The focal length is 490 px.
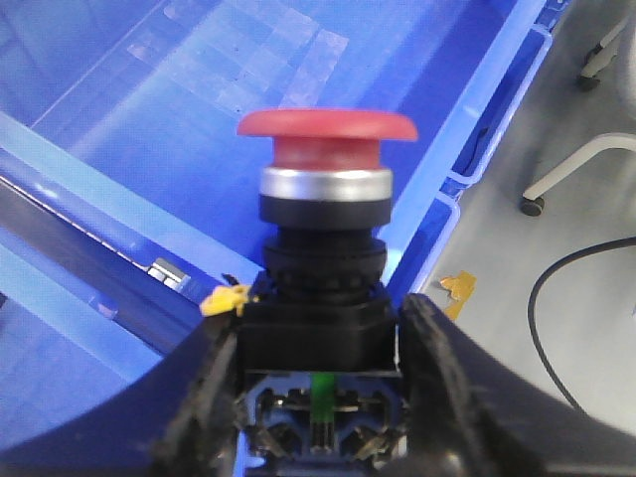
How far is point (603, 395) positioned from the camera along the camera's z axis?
1.14 meters

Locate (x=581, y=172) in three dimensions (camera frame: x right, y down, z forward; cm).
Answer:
(73.4, -12.3, 137.1)

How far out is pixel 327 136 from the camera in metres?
0.10

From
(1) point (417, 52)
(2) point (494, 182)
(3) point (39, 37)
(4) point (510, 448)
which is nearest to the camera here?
(4) point (510, 448)

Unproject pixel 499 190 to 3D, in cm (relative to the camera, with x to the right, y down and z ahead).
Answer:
(49.9, -7.2, 135.3)

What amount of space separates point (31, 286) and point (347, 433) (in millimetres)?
165

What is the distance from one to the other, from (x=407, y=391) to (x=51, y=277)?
171 mm

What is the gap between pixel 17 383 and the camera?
0.34 meters

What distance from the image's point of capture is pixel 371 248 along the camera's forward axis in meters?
0.11

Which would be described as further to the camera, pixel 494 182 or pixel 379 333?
pixel 494 182

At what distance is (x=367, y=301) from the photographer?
106mm

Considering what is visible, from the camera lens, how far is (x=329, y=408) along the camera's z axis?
4.10 inches

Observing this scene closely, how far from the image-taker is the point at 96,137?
413mm

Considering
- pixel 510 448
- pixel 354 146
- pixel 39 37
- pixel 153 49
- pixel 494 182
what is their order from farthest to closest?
pixel 494 182, pixel 153 49, pixel 39 37, pixel 354 146, pixel 510 448

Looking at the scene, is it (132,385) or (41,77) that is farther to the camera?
(41,77)

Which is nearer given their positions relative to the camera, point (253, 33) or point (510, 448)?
point (510, 448)

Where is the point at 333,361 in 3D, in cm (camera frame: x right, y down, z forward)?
(0.3, 3.0, 10.3)

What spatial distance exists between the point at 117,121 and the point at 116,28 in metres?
0.09

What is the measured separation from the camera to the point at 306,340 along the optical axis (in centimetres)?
10.2

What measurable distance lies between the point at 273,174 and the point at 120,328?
0.14 metres

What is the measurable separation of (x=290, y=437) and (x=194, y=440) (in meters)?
0.04

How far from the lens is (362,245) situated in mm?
105
